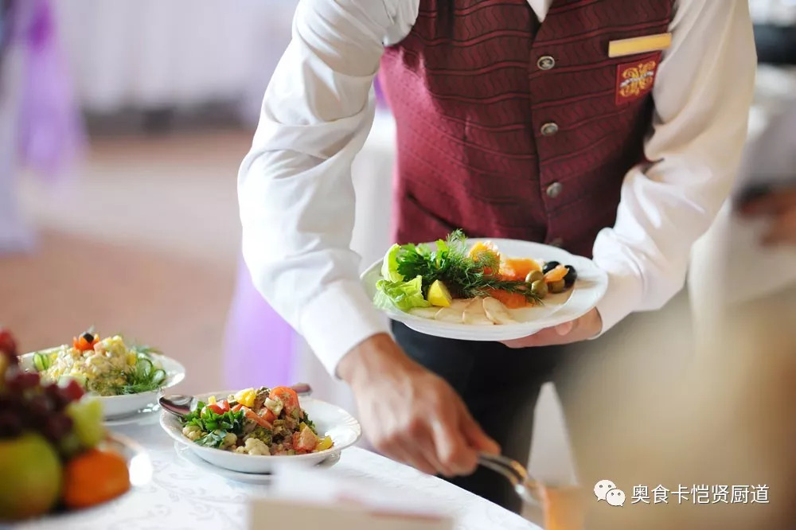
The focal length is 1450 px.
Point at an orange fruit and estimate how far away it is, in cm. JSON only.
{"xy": [94, 478], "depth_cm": 123.2}
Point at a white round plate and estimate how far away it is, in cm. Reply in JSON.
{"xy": [526, 315], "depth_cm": 162.7}
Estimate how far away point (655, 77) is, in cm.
180.0
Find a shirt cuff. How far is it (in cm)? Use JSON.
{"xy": [339, 322], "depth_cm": 148.8}
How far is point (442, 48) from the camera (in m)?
1.711
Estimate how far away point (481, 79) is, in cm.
172.9
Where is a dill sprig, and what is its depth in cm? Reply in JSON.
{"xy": [457, 268], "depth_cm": 166.2}
